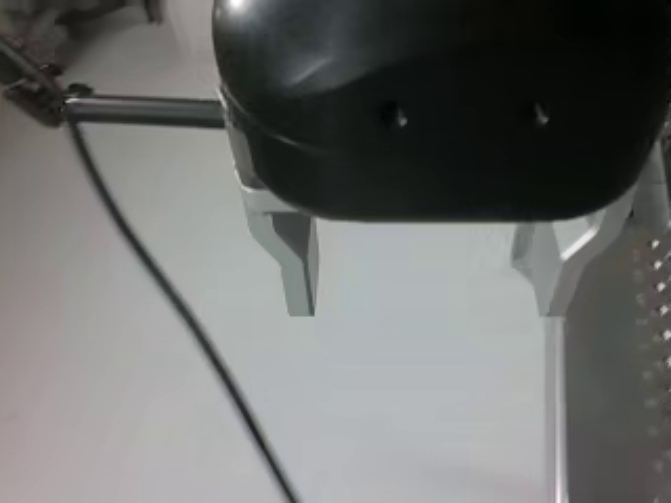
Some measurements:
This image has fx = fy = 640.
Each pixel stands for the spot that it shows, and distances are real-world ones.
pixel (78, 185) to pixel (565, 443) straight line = 1.210 metres
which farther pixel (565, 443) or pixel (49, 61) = pixel (49, 61)
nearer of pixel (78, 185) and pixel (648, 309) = pixel (648, 309)
